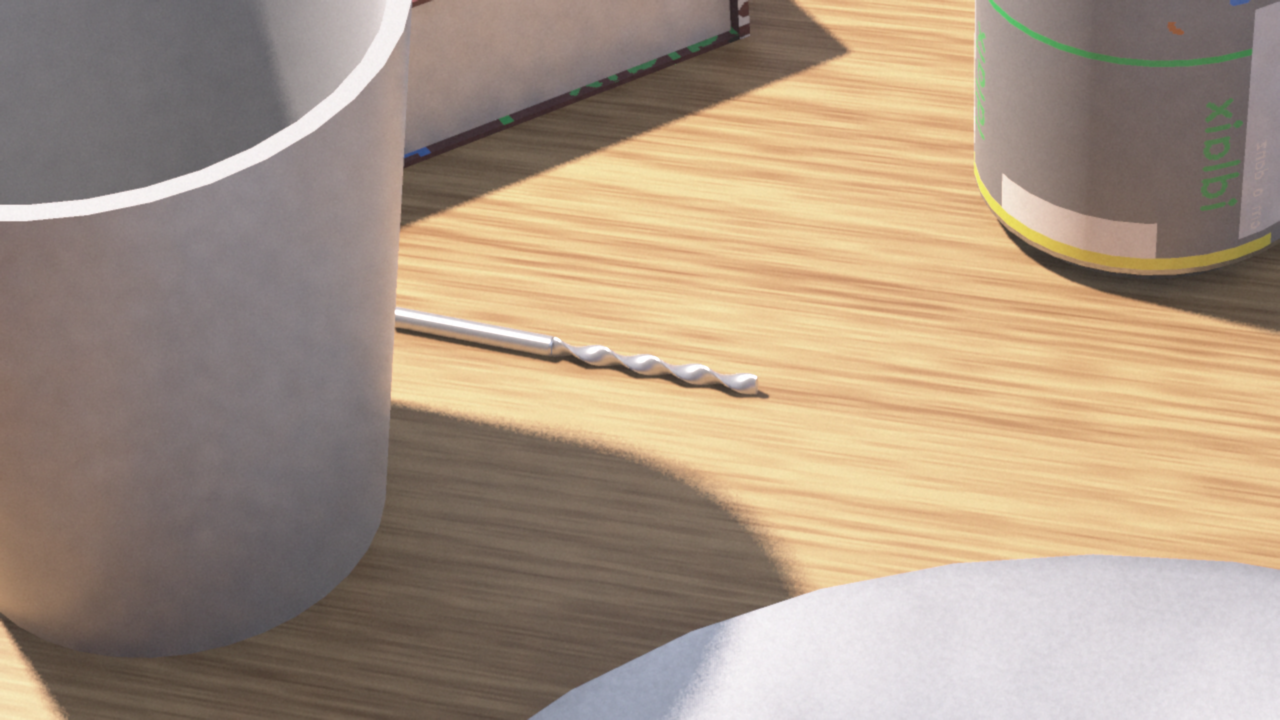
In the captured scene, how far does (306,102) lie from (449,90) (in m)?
0.073

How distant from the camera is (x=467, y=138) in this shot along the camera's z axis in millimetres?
522

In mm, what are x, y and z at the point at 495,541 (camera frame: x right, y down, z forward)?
(-20, 25, 452)

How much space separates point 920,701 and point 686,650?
3.0cm

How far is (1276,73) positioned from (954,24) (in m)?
0.088

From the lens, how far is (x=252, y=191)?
0.383 metres

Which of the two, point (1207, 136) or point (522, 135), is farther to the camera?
point (522, 135)

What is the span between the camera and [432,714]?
16.81 inches

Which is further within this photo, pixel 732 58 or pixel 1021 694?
pixel 732 58

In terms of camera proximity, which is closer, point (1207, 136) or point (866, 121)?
point (1207, 136)

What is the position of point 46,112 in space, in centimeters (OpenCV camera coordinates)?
(-8.2, -3.4, 45.4)

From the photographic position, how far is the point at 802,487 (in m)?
0.456

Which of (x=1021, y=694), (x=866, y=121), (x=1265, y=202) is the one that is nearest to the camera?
(x=1021, y=694)

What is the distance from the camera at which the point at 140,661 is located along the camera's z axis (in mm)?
438

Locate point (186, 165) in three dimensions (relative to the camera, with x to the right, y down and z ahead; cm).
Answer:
(-6.4, -2.7, 46.1)

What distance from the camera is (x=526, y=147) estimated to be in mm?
521

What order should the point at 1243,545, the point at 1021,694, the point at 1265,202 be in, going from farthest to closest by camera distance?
the point at 1265,202
the point at 1243,545
the point at 1021,694

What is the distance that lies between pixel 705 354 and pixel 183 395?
0.336ft

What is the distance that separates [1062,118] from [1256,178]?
3.0 cm

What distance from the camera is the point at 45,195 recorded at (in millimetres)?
459

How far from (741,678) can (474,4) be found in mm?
144

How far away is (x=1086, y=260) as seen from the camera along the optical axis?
0.482m

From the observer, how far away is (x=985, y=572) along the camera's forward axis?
1.376 ft
